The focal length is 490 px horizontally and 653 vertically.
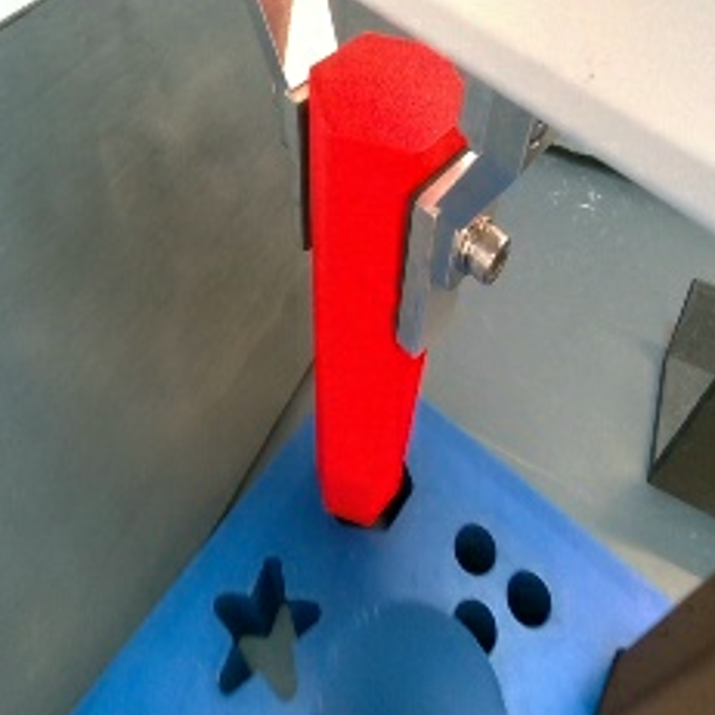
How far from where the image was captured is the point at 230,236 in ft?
0.965

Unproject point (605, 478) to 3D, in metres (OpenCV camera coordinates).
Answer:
(0.148, 0.054, 0.293)

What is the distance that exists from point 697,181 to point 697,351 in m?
0.314

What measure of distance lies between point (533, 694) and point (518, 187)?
32.7cm

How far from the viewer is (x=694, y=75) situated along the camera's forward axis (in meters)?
0.064

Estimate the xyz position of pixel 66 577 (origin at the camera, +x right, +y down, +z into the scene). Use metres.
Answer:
(-0.136, 0.077, 0.217)

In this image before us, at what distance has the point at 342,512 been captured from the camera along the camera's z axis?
218 mm

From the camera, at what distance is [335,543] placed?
221 mm

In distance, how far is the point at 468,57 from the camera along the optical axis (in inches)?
2.96

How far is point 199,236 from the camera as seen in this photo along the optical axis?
281mm

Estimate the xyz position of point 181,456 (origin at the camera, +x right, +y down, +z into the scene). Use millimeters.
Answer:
(-96, 41, 260)

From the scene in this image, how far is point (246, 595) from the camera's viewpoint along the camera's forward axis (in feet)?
0.691

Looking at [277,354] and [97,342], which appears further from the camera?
[277,354]

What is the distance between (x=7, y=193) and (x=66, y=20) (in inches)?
3.08

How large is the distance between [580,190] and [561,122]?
0.400 meters

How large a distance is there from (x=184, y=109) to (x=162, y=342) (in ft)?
0.348

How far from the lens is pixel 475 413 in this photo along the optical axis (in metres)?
0.316

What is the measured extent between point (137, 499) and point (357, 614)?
0.122m

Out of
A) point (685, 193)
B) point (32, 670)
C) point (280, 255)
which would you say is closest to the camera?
point (685, 193)

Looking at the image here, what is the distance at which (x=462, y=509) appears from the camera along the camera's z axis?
0.228m

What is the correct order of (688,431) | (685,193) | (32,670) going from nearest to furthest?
1. (685,193)
2. (32,670)
3. (688,431)

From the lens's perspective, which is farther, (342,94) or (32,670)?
(32,670)

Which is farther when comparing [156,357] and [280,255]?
[280,255]
